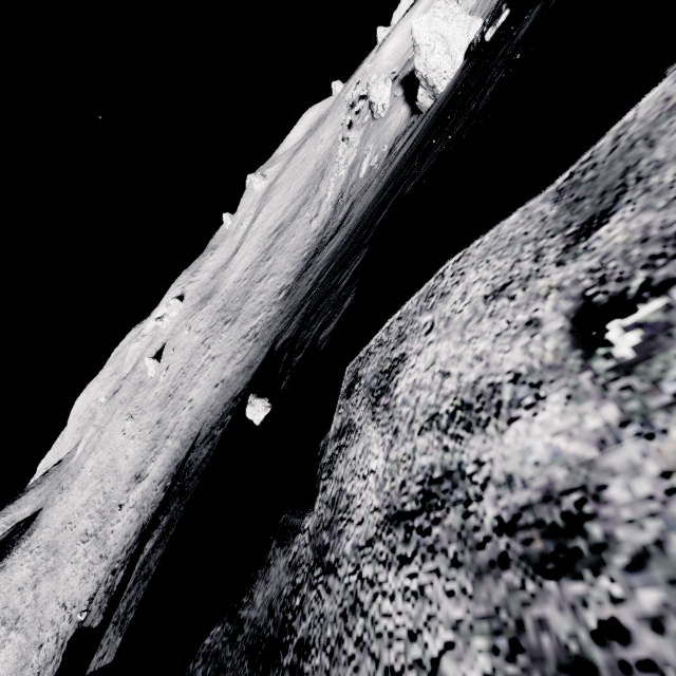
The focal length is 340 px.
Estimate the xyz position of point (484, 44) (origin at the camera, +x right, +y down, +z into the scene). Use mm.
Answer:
(4886, -9790, 11289)

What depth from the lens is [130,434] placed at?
1876 inches

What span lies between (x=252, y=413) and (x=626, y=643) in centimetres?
744

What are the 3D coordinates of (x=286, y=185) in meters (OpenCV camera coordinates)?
(-7.58, -22.59, 50.03)

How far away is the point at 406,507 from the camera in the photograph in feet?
4.39

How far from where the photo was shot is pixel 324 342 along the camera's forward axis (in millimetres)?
6754

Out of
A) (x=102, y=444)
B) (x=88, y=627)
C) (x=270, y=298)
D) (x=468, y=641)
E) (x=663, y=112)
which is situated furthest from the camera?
(x=102, y=444)

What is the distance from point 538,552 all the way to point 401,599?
527 mm

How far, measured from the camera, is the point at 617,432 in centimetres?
84

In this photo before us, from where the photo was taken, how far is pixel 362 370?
7.45 feet

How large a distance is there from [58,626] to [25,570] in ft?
86.1

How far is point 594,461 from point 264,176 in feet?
249

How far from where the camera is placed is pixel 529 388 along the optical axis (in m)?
1.09

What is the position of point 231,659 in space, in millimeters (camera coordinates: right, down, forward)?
(-630, 1909, 2006)

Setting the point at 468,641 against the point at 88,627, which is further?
the point at 88,627

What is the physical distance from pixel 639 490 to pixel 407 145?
59.1 feet

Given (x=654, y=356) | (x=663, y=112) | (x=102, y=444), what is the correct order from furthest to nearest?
(x=102, y=444) > (x=663, y=112) > (x=654, y=356)

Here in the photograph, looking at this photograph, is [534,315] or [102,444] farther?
[102,444]

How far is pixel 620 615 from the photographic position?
693 millimetres

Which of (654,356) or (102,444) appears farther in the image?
(102,444)

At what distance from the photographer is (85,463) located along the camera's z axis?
56375 mm

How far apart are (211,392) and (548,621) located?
30.2 m

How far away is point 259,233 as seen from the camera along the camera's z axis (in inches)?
1921
